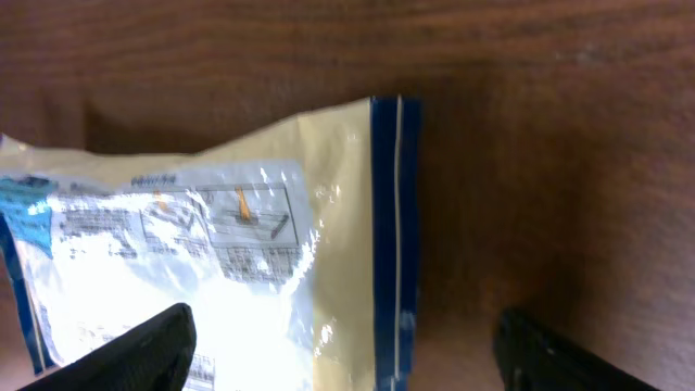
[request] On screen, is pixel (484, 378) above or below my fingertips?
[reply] Below
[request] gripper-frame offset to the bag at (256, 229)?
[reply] Left 0.026m, up 0.019m, forward 0.017m
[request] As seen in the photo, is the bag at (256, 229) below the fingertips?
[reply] No
